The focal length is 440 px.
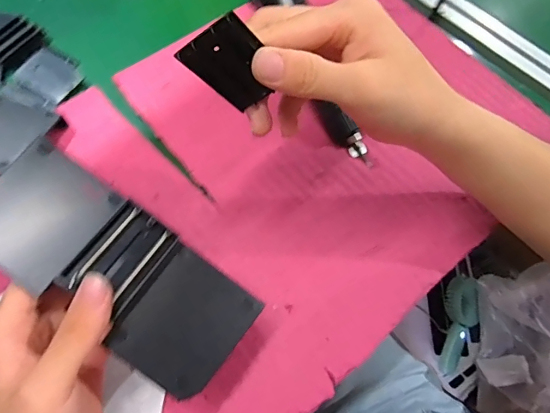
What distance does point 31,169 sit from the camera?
0.815 ft

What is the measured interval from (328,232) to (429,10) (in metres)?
0.30

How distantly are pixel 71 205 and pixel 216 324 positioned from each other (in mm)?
111

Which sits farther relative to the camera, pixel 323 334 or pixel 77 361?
pixel 323 334

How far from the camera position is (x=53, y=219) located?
0.25 m

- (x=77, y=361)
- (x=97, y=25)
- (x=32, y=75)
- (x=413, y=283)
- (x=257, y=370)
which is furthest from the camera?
(x=97, y=25)

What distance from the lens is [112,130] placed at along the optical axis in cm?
38.0

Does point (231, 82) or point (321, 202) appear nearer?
point (231, 82)

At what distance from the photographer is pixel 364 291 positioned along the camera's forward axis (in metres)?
0.34

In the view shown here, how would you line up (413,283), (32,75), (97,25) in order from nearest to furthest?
(413,283) < (32,75) < (97,25)

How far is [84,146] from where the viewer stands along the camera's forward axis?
1.213 feet

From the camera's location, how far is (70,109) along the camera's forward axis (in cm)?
38.6

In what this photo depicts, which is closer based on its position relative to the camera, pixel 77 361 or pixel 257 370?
pixel 77 361

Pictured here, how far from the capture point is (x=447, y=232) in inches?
14.37

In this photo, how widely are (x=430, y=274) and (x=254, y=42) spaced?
0.759 feet

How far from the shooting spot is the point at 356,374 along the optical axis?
0.52 metres

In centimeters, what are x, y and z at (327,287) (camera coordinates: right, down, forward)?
(3.9, 6.1, 33.5)

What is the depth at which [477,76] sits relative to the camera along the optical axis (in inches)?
17.30

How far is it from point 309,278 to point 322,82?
0.17 metres

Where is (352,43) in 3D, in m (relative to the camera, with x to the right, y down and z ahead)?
(0.039, -0.082, 0.219)

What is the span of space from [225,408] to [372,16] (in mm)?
255

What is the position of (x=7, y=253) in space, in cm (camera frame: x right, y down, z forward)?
(-14.3, 2.5, 23.0)

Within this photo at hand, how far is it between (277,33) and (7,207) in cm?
17.4
